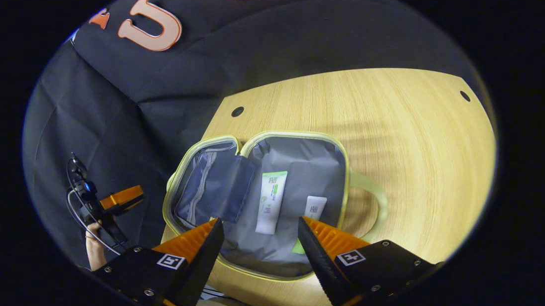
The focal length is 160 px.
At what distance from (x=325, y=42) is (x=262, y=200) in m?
0.476

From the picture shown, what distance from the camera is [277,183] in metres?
0.310

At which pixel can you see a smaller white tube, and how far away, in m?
(314, 207), 0.247 m

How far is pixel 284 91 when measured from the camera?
0.512m

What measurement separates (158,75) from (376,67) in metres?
0.812

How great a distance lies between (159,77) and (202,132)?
0.379 m

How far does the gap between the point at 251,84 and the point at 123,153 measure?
28.14 inches

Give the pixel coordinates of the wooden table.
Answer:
[409,133]

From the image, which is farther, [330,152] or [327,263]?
[330,152]

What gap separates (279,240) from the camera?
0.819 ft

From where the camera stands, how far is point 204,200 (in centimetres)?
34.9

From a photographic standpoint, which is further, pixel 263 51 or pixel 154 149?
pixel 154 149

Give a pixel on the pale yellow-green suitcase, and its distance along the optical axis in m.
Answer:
(307,165), 0.324 m

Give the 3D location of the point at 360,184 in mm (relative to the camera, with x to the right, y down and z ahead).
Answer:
(160, 63, 254)

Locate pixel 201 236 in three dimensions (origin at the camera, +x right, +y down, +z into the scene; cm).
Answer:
(-5.5, 7.7, 10.3)

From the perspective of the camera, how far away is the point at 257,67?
1.496 feet

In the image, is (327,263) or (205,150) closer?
(327,263)

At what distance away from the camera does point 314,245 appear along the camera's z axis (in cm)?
9.6

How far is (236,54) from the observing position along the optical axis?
1.315ft

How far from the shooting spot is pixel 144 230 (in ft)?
2.132
